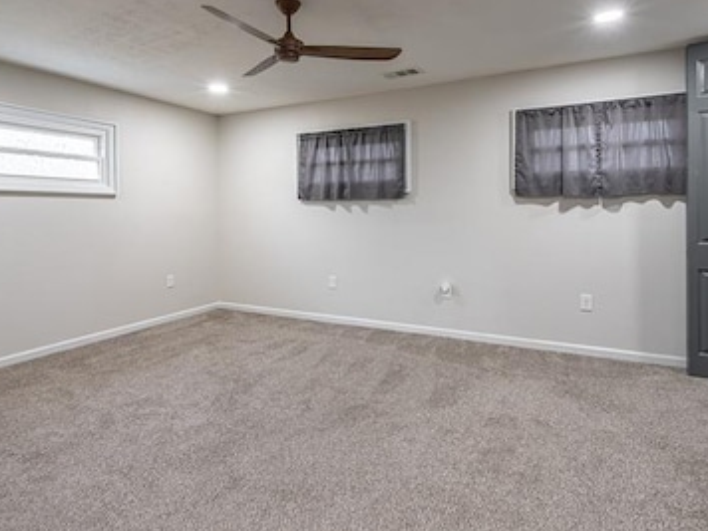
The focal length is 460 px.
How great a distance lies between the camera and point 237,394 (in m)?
3.12

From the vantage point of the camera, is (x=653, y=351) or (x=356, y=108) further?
(x=356, y=108)

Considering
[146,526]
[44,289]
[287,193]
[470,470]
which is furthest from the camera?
[287,193]

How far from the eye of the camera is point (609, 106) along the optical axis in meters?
3.49

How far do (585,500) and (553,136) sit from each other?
273cm

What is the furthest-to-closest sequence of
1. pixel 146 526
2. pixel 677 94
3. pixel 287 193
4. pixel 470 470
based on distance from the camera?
1. pixel 287 193
2. pixel 677 94
3. pixel 470 470
4. pixel 146 526

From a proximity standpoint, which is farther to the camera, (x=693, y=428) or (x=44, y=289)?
(x=44, y=289)

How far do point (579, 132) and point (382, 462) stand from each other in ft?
9.57

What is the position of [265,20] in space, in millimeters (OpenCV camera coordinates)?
(-546, -1531, 2671)

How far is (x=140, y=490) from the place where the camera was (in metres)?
2.11

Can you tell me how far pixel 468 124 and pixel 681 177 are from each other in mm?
1672

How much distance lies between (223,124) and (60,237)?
7.37ft

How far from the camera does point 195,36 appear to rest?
2.90m

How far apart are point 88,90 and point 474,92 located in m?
3.51

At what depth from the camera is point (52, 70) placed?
3.63 meters

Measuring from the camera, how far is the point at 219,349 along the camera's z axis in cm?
409

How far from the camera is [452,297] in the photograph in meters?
4.29

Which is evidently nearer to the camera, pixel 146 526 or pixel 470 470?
pixel 146 526

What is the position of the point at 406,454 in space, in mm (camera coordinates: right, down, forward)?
(260, 900, 2384)

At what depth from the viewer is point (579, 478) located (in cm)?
216

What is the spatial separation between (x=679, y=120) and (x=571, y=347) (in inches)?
75.3

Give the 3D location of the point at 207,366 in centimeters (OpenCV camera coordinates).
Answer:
(-112, 74, 364)

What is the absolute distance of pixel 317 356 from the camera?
3.85 meters
